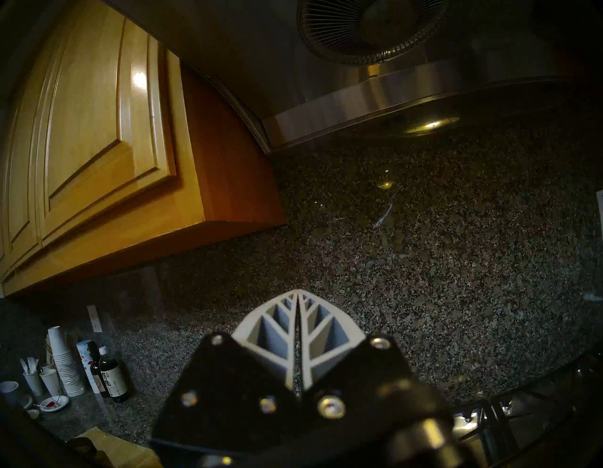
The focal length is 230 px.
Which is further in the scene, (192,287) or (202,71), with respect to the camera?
(192,287)

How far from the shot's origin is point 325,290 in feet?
1.63

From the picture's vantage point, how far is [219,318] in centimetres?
58.0

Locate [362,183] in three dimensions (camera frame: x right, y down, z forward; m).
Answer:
(0.134, -0.101, 0.469)

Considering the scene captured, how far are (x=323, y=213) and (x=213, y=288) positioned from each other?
1.127 ft

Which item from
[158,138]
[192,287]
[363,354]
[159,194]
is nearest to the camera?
[363,354]

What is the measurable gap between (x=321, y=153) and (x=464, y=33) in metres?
0.33

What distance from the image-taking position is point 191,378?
0.06 meters

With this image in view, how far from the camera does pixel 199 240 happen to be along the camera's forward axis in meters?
0.43

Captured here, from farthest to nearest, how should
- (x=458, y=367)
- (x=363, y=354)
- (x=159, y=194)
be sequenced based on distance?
1. (x=458, y=367)
2. (x=159, y=194)
3. (x=363, y=354)

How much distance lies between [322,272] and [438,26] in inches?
18.62

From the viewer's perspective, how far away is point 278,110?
1.405ft

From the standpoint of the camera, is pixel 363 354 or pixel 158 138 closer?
pixel 363 354

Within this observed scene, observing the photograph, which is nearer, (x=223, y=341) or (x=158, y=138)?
(x=223, y=341)

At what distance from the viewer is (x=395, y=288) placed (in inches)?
17.92

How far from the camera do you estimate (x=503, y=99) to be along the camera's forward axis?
0.35m

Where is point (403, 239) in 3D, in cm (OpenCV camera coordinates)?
(21.1, 1.4, 44.9)

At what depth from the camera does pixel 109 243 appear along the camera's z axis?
0.31 m

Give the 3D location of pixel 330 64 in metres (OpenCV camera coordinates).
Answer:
(0.051, -0.260, 0.329)

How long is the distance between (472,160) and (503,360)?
1.387 feet

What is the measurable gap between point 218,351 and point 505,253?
1.770 ft

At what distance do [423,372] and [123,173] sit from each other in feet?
2.09

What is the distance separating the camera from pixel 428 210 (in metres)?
0.43
